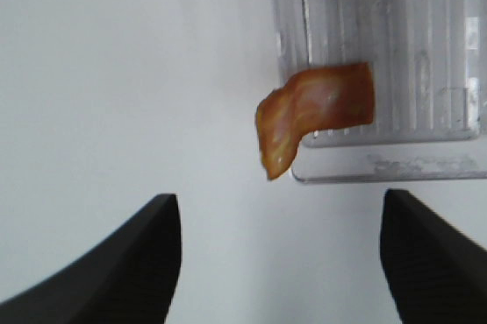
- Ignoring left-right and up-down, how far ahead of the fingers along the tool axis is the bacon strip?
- About 16.7 centimeters.
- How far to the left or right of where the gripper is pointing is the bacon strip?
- Right 3.7 centimeters.
